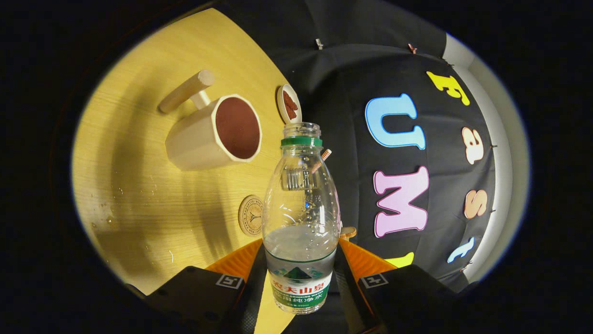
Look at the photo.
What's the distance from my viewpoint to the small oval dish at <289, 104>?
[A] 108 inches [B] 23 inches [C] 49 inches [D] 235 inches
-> B
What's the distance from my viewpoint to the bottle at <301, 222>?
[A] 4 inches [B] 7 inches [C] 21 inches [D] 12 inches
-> A
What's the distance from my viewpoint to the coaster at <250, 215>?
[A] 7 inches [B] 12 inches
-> B
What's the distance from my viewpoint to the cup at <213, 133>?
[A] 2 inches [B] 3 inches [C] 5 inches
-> C
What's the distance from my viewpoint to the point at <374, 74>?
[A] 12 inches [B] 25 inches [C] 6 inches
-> B
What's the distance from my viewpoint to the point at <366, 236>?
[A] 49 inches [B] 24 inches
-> B
